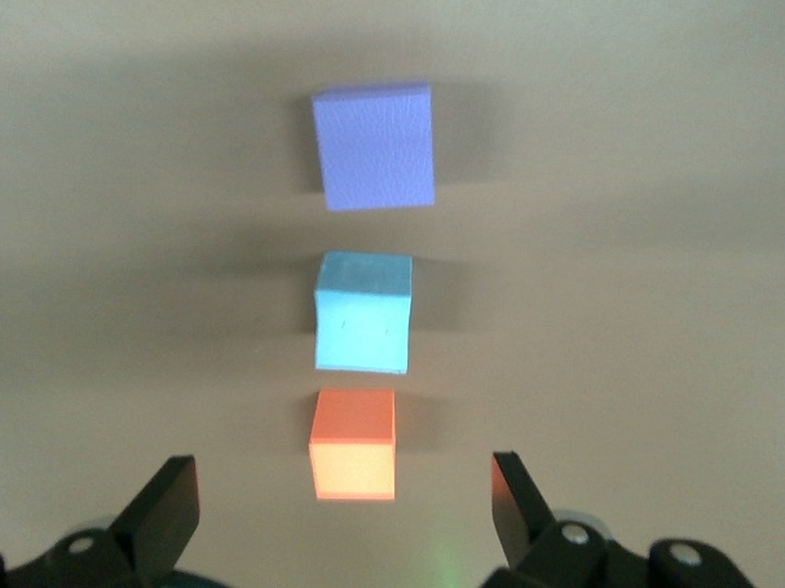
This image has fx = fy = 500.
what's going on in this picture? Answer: three cubes, one purple-blue, one light blue and one orange, are lined up on a plain greyish surface with two black gripper fingers at the bottom edge.
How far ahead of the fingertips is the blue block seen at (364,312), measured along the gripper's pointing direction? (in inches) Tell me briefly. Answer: The axial distance from the jaws to the blue block seen at (364,312) is 6.2 inches.
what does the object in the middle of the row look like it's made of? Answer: it looks like it's made of foam.
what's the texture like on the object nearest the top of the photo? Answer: fine, wrinkly and leather-like
